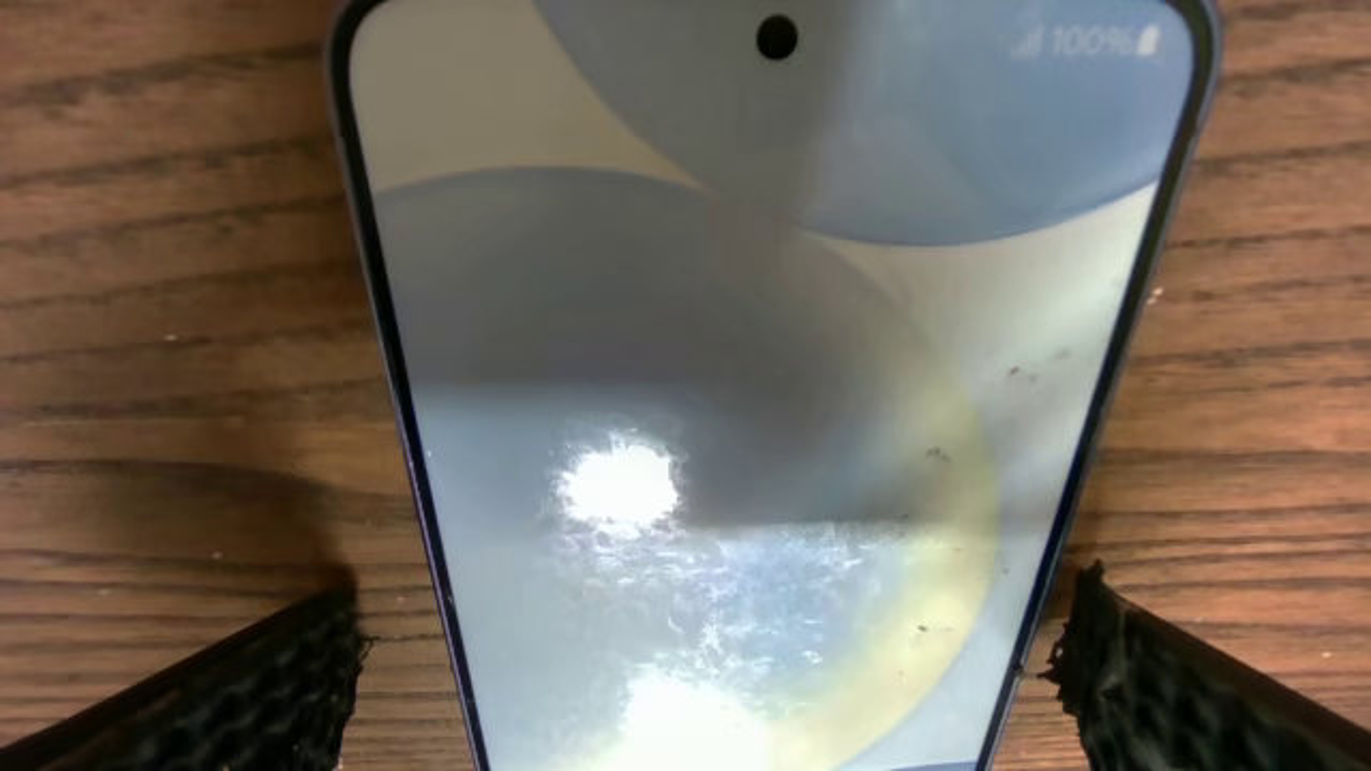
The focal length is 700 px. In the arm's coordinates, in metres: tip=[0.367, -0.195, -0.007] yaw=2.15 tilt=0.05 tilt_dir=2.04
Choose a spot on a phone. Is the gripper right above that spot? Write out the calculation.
Phone: pixel (707, 429)
Spot straight below the gripper: (680, 633)
Gap right in the picture ≈ 0.004 m
Gap up in the picture ≈ 0.035 m
Picture right, in the arm's axes = (cos(yaw), sin(yaw)) = (cos(2.15), sin(2.15)) = (-0.547, 0.837)
Picture up, in the arm's axes = (-sin(yaw), cos(yaw)) = (-0.837, -0.547)
Move = gap right · picture right + gap up · picture up = 0.004 · (-0.547, 0.837) + 0.035 · (-0.837, -0.547) = (-0.031, -0.016) m
Goal = tip + move = (0.367, -0.195) + (-0.031, -0.016) = (0.336, -0.211) m
Length of the move = √((-0.031)² + (-0.016)²) = 0.035 m
Lined up (within 0.02 m)? 0.035 ≥ 0.02, so no
